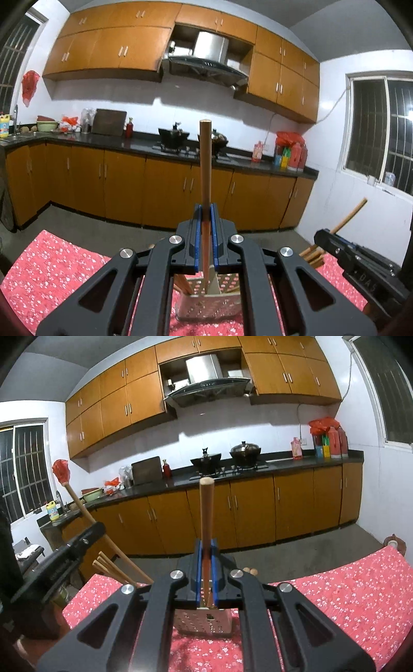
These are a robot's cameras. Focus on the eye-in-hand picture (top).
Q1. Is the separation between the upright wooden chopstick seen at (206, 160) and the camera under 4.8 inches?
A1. Yes

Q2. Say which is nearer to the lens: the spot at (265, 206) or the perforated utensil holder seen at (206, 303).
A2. The perforated utensil holder seen at (206, 303) is the nearer one.

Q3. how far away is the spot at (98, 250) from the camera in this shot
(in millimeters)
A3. Somewhere near 899 millimeters.

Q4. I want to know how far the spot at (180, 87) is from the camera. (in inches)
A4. Close to 65.2 inches.

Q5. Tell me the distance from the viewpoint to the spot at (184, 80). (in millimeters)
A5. About 1643 millimeters from the camera.

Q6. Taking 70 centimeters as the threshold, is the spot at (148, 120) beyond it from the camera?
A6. Yes

